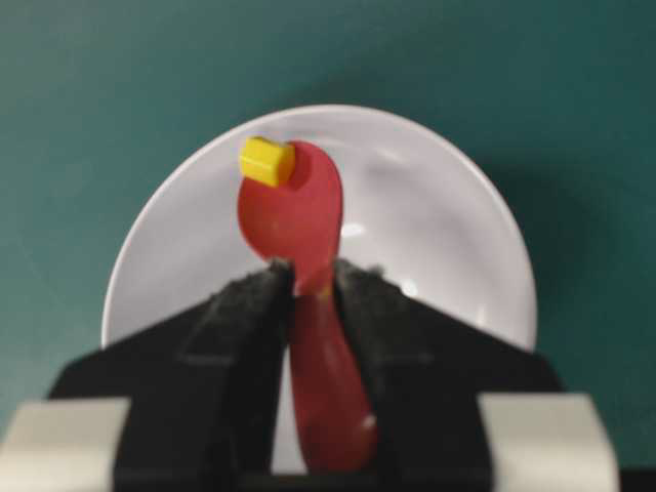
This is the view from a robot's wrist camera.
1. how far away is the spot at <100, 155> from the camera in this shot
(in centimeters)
Around 36 cm
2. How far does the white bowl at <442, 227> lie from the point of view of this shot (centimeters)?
Around 26 cm
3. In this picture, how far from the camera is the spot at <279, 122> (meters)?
Around 0.26 m
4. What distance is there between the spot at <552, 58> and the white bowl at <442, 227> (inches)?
Around 4 in
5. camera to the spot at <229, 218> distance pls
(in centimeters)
Around 29 cm
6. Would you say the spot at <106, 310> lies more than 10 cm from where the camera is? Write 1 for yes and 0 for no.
1
